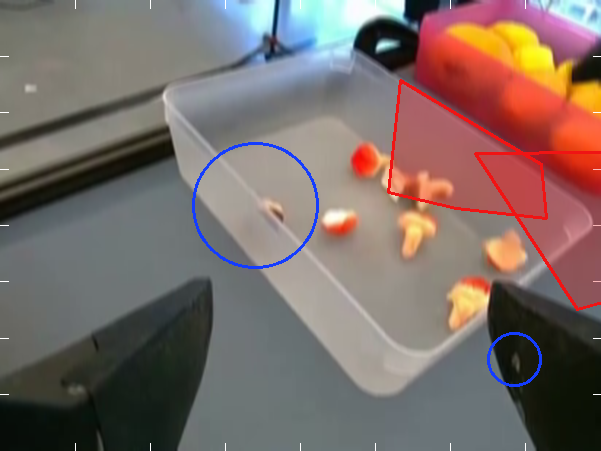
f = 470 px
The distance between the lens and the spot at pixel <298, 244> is 24.9 cm.
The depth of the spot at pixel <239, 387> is 26.2 cm.
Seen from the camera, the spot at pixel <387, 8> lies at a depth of 294.8 cm.
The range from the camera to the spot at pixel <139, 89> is 200.6 cm.
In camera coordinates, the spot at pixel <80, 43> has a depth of 220.9 cm.
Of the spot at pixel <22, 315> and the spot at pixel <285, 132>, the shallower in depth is the spot at pixel <22, 315>.
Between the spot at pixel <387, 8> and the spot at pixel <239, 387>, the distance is 310.7 cm.
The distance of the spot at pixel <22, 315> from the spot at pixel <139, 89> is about 192.0 cm.
